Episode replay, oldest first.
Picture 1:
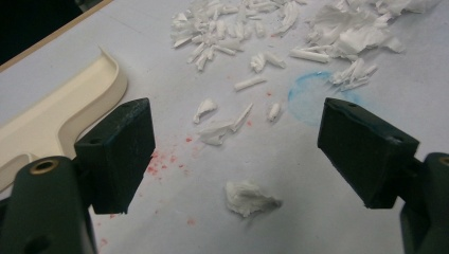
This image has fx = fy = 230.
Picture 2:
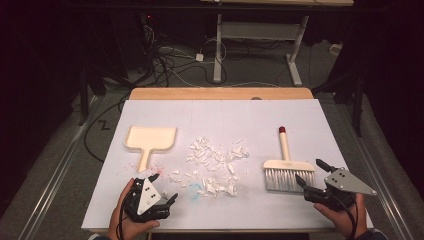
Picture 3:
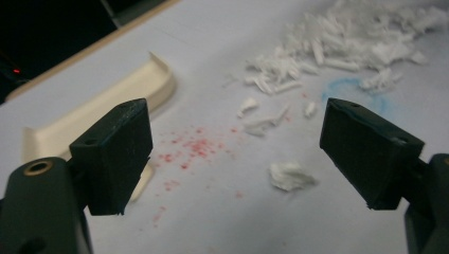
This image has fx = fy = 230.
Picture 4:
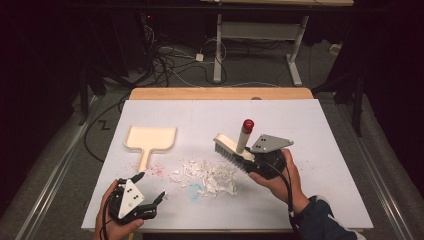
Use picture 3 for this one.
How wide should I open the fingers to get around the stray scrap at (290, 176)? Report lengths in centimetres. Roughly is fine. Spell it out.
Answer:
three centimetres
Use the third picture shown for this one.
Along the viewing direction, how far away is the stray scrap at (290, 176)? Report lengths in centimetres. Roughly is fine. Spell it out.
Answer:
sixteen centimetres
